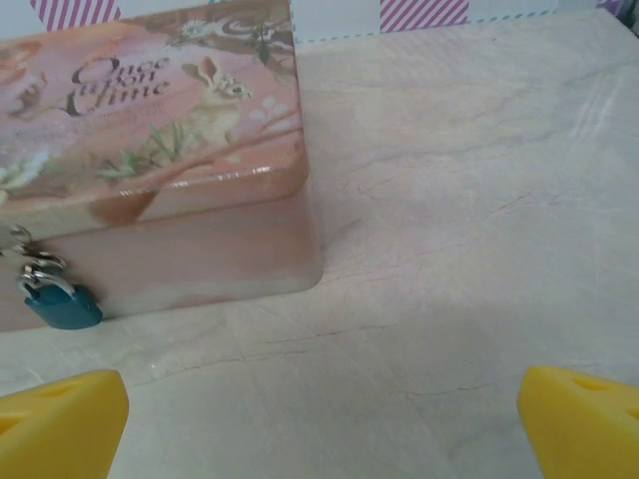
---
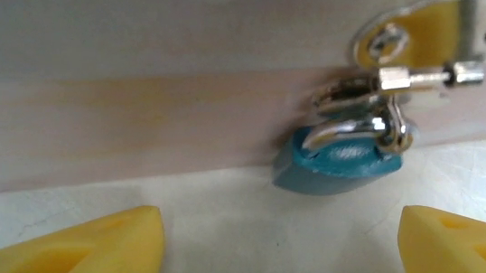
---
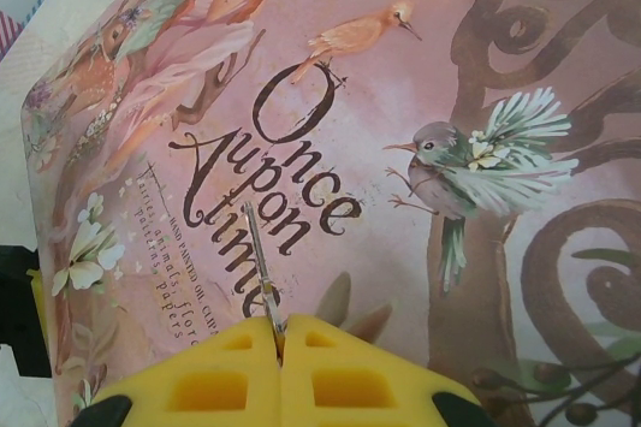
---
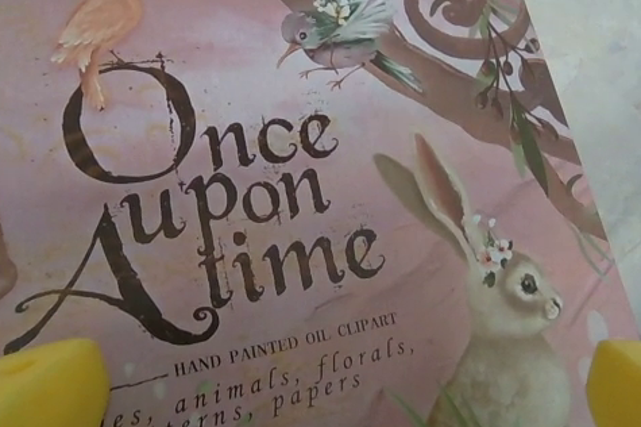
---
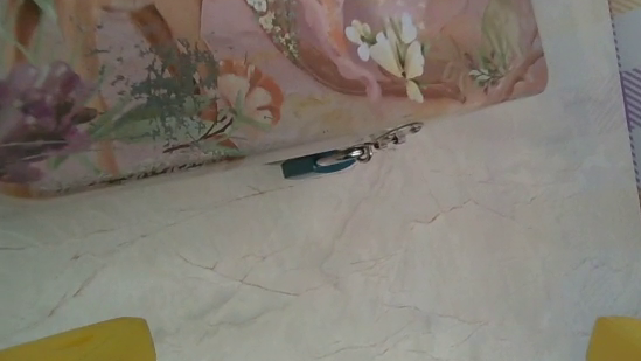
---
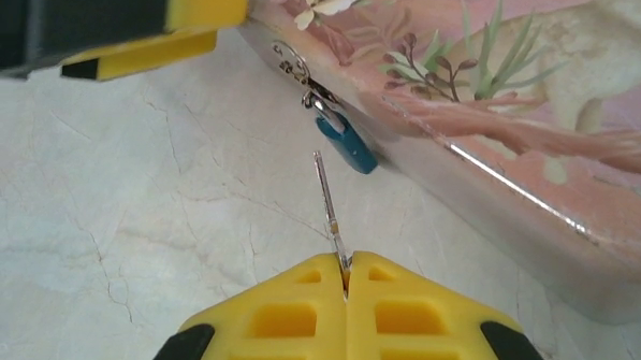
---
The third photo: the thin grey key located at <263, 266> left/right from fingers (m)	0.004 left
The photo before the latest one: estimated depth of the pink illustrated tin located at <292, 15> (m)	0.126
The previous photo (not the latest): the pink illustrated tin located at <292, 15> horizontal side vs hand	left
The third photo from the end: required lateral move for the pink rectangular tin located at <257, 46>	left
